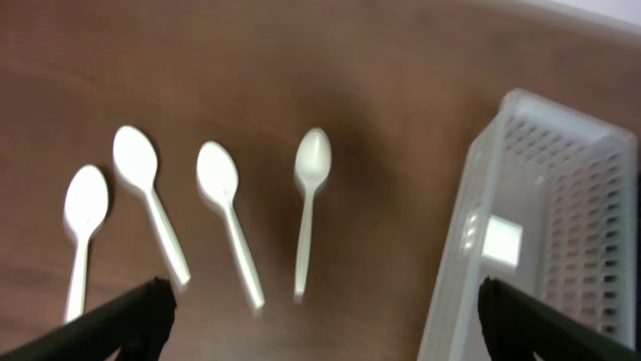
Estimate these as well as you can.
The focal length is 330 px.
Project the fingertip-to-spoon near x=134, y=154 vector onto the approach axis: how long is it, in mm?
About 238 millimeters.
The white handle near x=170, y=246, left of the hand or right of it?
Left.
How much approach distance remains between the fingertips and the white basket near x=548, y=179, in mm?
About 267 millimeters.
Does the TCP fall short of the white handle near x=170, y=246 after 260 millimeters along its heading? (Y/N)
N.
Align with the white basket near x=548, y=179: left or right?
Right.
I need to line up with the spoon near x=134, y=154. How far sideways, in mm?
193 millimeters to the left.
